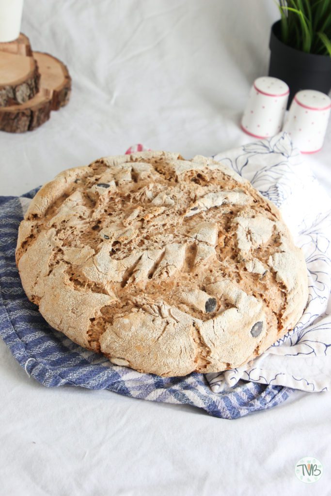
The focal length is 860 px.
I'm about to grab the white ceramic salt shaker at x=265, y=107. How wide is it, in cm? Round it. Answer: 4 centimeters
How much length does the white ceramic salt shaker at x=265, y=107 have, in cm? Round it. Answer: 7 centimeters
Does a 30 centimeters opening suffice to grasp the cracked bread crust across its width? Answer: yep
Please report the distance between the lens and the cracked bread crust. In cm, please. Round it. Answer: 69 centimeters
What depth does the camera see the white ceramic salt shaker at x=265, y=107 at, in cm? Round it. Answer: 99 centimeters
Taking depth into account, what's the distance between the cracked bread crust at x=161, y=262 and the white ceramic salt shaker at x=265, y=107, in cm? Round it. Answer: 37 centimeters
